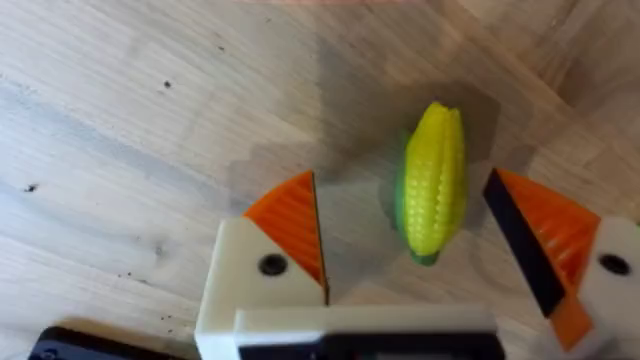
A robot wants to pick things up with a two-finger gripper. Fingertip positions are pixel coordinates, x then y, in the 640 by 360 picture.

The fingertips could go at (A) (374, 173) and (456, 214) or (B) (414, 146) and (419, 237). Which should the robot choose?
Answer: A

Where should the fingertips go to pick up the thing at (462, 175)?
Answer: [[372, 196], [471, 173]]

